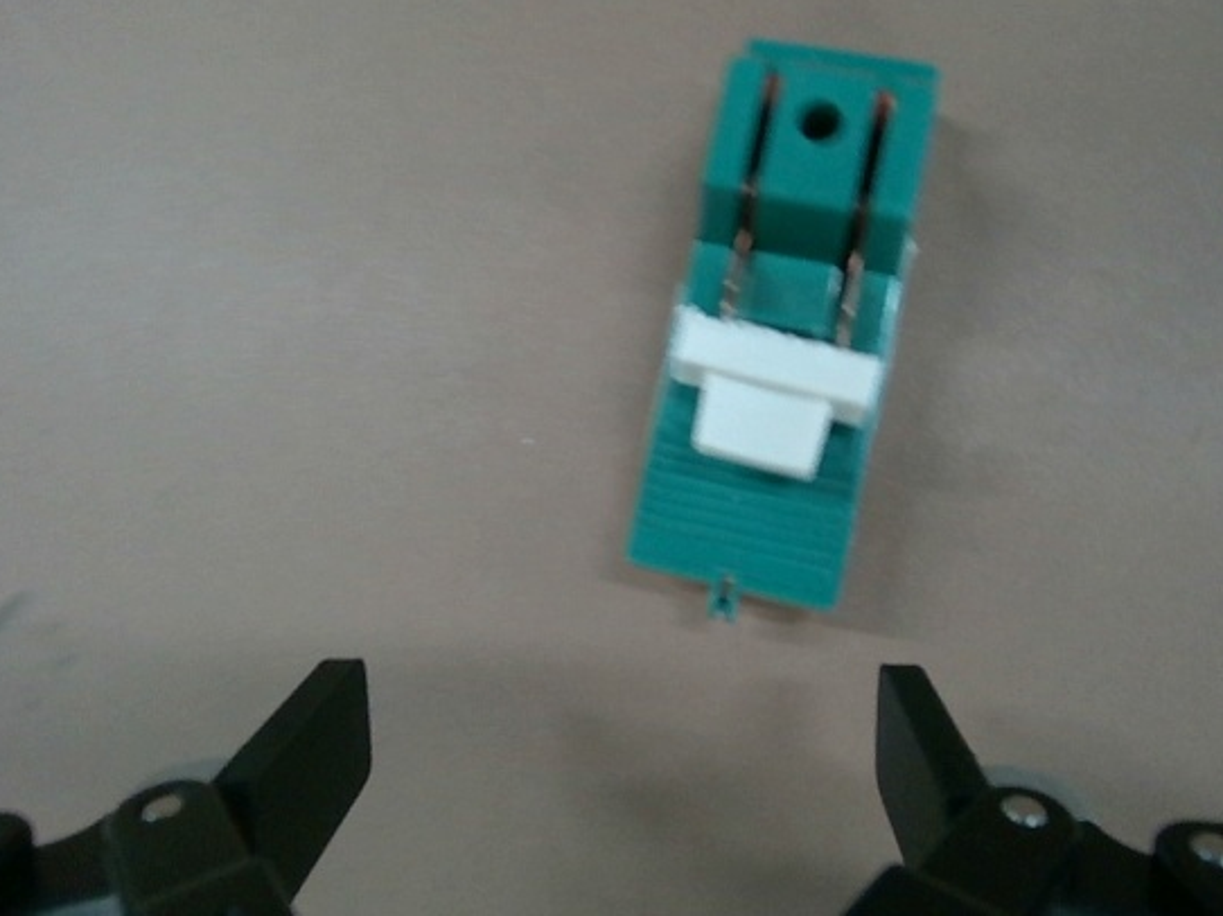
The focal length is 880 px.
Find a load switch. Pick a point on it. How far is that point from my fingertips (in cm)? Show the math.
Where the fingertips would meet: pixel (622, 715), depth ≈ 16.4 cm
Load switch: pixel (797, 332), depth ≈ 17.6 cm
Ahead = object depth - fingertip depth = 17.6 - 16.4 = 1.2 cm
Right of the fingertips ≈ 3.4 cm
Down from the fingertips ≈ -7.3 cm
Distance = sqrt(ahead^2 + right^2 + down^2) = sqrt(1.2^2 + 3.4^2 + (-7.3)^2) = 8.1 cm
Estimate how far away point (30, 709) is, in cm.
21.4
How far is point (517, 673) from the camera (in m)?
0.202
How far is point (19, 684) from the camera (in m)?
0.216
